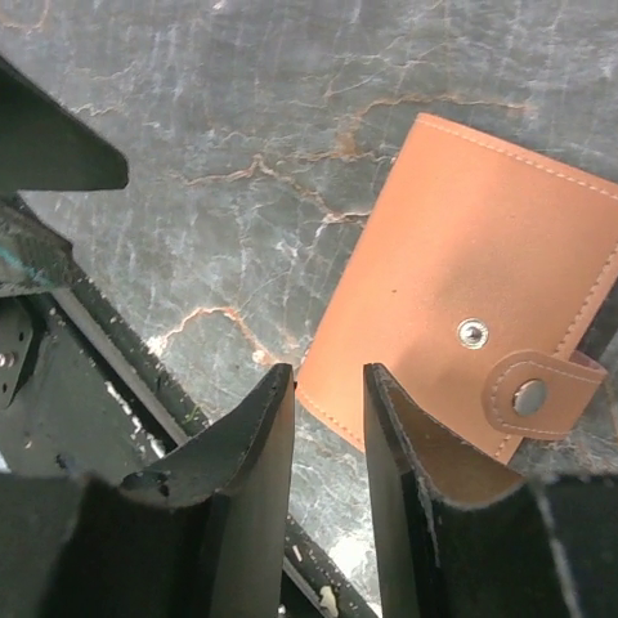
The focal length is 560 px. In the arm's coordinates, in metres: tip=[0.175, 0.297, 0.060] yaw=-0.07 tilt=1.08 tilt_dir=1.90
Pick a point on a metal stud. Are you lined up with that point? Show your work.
Metal stud: pixel (473, 335)
Spot straight below the gripper: (417, 368)
Error right in the image ≈ 0.027 m
Error up in the image ≈ 0.010 m
Image right, in the arm's axes = (cos(yaw), sin(yaw)) = (cos(-0.07), sin(-0.07)) = (0.998, -0.070)
Image up, in the arm's axes = (-sin(yaw), cos(yaw)) = (0.070, 0.998)
Move = error right × image right + error up × image up = 0.027 × (0.998, -0.070) + 0.010 × (0.070, 0.998) = (0.028, 0.008) m
Goal = tip + move = (0.175, 0.297) + (0.028, 0.008) = (0.203, 0.305) m
Distance to move = √(0.028² + 0.008²) = 0.029 m
Lined up (within 0.02 m)? 0.029 ≥ 0.02, so no
